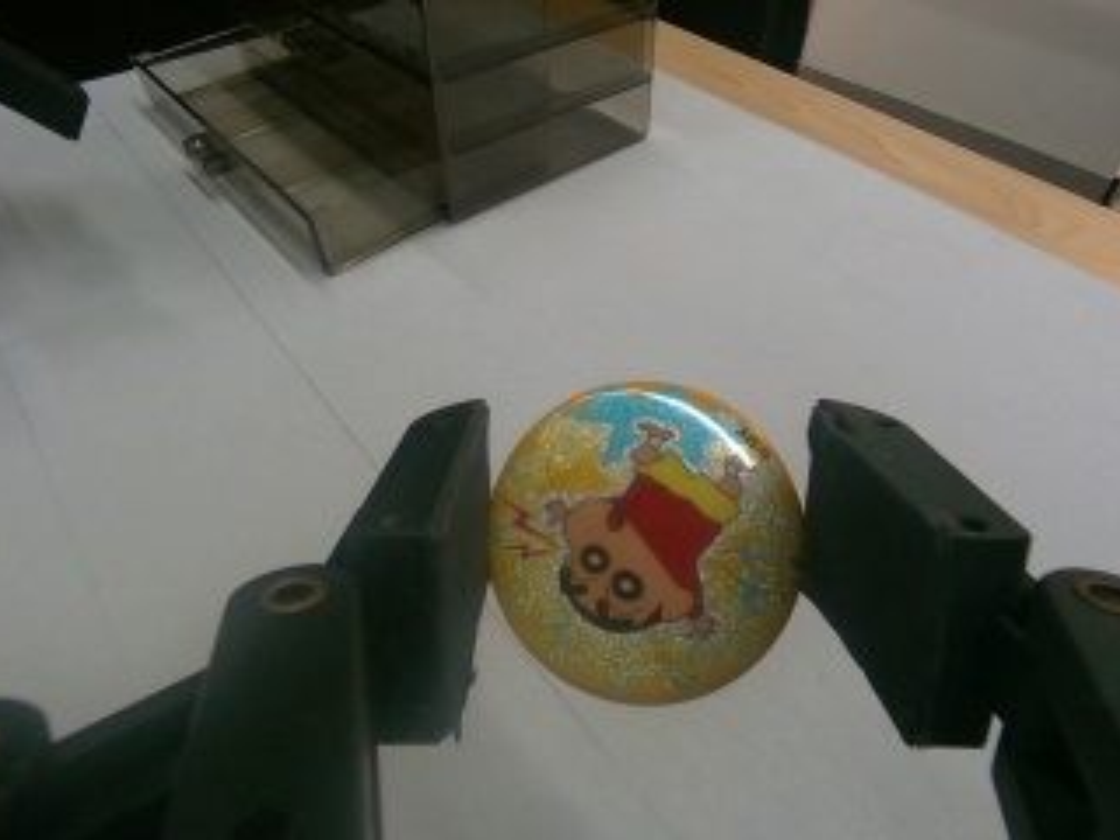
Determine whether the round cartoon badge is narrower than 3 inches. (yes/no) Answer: yes
